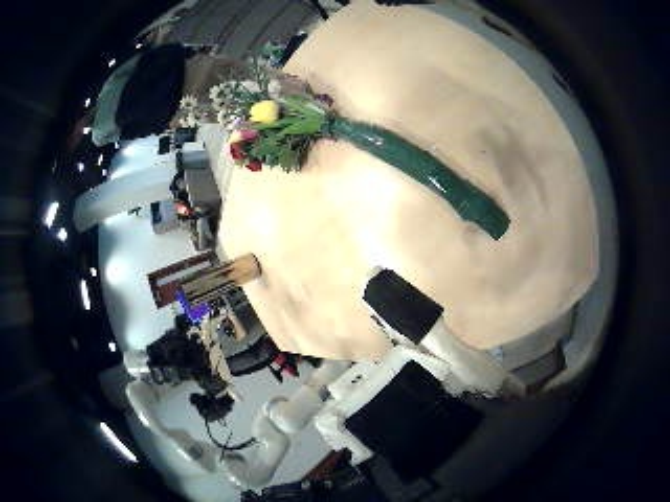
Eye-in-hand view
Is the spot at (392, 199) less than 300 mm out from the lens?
Yep.

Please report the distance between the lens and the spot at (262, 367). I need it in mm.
Looks like 1239 mm.

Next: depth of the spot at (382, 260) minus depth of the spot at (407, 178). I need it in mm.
About 65 mm further away.

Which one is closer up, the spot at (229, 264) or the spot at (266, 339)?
The spot at (229, 264) is in front.

